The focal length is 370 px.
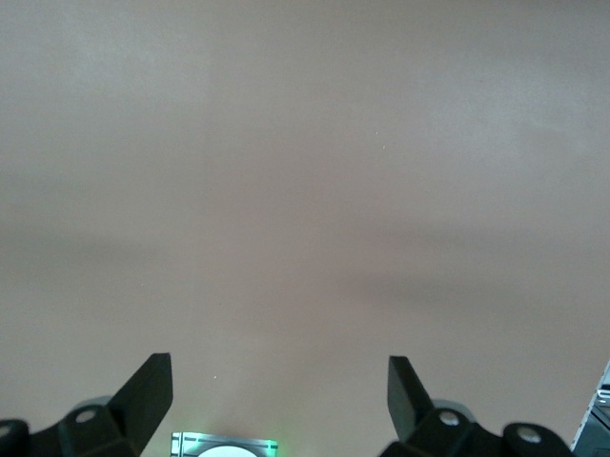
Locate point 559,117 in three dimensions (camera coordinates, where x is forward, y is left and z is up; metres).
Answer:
(0.545, -0.375, 0.168)

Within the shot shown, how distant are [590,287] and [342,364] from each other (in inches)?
17.39

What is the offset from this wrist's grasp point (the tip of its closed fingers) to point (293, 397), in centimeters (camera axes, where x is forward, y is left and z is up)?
(49.4, 1.5, -24.1)

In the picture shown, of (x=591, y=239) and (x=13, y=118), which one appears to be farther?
(x=591, y=239)

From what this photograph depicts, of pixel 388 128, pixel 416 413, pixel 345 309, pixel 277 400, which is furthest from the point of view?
pixel 277 400

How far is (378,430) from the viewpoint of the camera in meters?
0.685

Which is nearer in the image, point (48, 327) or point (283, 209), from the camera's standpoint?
point (283, 209)

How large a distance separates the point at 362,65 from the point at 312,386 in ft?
1.743

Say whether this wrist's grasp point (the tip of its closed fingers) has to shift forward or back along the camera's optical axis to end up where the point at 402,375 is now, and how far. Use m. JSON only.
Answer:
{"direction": "back", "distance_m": 0.035}

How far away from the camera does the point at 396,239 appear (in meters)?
0.585

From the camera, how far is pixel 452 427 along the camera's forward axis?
10.0 cm

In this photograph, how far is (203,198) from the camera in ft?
1.825

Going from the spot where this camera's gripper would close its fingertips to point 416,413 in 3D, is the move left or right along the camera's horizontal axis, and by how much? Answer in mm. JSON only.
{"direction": "right", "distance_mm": 45}

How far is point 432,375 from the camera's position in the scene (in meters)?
0.655

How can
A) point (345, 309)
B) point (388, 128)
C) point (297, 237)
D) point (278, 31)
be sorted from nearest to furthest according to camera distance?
point (278, 31) → point (388, 128) → point (297, 237) → point (345, 309)

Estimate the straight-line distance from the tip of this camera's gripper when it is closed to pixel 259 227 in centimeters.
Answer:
41.7

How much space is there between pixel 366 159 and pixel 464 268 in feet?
0.805

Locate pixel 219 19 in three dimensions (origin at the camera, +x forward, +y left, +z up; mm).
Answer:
(492, 118, 284)

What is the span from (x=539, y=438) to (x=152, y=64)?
0.568 meters

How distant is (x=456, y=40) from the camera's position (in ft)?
1.675

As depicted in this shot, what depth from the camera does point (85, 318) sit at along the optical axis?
602 millimetres

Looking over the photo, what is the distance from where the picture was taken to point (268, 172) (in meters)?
0.549

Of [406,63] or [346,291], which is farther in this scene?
[346,291]

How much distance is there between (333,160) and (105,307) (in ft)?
1.436

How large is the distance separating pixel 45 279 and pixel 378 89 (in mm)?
592

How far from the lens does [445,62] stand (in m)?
0.518

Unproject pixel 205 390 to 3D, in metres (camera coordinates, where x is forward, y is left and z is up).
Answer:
(0.648, 0.180, -0.285)
